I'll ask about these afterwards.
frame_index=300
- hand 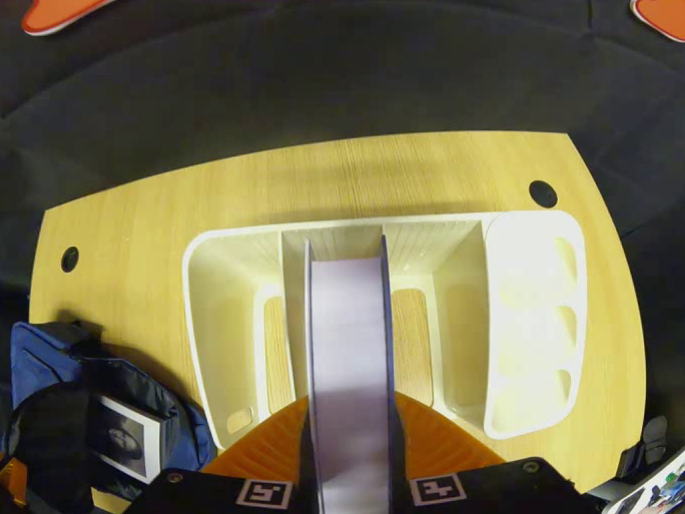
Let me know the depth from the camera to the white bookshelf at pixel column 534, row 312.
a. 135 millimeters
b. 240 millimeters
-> b. 240 millimeters
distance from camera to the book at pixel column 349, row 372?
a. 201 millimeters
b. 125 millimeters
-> b. 125 millimeters
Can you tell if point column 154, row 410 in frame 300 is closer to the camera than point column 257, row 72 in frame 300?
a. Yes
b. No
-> b. No
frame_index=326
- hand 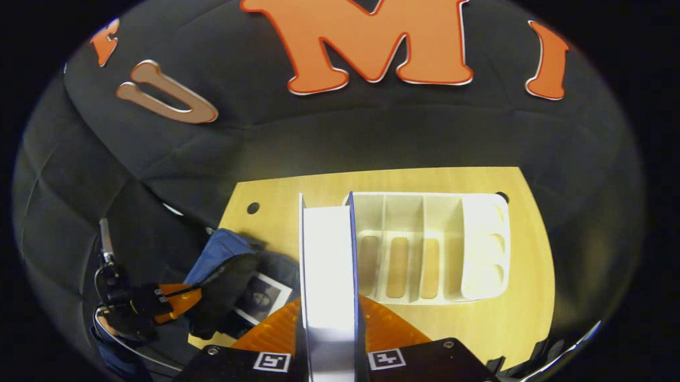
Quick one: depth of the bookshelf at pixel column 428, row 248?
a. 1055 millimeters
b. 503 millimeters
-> b. 503 millimeters
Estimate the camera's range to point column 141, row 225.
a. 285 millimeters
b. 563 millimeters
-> b. 563 millimeters
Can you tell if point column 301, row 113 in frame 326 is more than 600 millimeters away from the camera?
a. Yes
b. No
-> b. No
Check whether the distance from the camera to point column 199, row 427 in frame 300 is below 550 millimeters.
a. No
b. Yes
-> b. Yes
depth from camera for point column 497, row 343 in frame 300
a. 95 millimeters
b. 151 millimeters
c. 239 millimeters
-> c. 239 millimeters
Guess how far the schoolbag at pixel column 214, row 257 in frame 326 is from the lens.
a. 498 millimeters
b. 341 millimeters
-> a. 498 millimeters
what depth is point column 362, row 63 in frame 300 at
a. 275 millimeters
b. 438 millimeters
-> a. 275 millimeters
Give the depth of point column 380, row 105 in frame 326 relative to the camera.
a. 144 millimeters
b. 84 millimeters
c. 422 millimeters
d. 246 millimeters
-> c. 422 millimeters
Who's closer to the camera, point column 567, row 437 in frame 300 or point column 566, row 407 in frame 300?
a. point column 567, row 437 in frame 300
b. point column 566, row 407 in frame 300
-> b. point column 566, row 407 in frame 300
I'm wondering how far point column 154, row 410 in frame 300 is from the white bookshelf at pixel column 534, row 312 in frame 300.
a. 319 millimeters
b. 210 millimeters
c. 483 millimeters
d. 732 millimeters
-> c. 483 millimeters
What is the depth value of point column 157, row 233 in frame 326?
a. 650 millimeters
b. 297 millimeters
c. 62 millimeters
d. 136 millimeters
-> a. 650 millimeters
